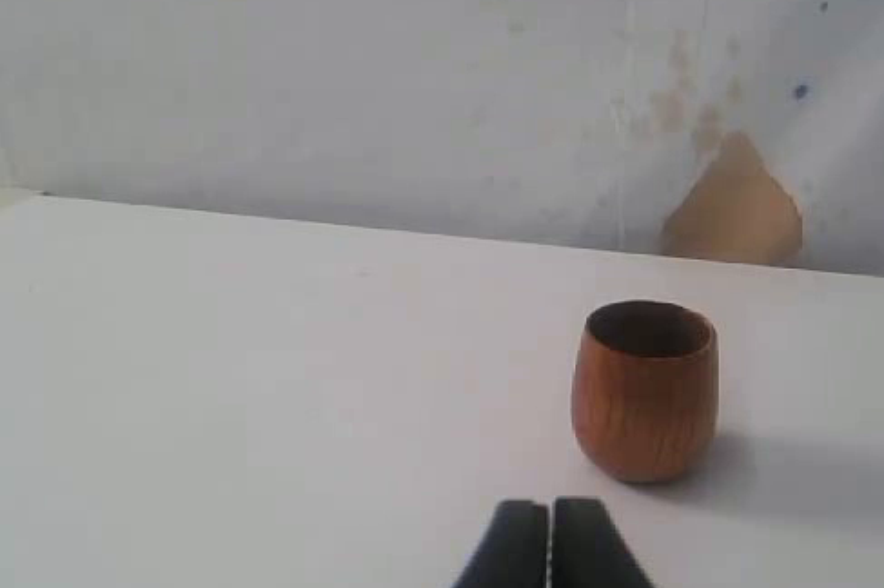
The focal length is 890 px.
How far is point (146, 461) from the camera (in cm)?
46.6
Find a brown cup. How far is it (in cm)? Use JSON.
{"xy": [643, 403], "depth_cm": 42.6}
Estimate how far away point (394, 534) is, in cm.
42.1
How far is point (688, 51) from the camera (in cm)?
69.5
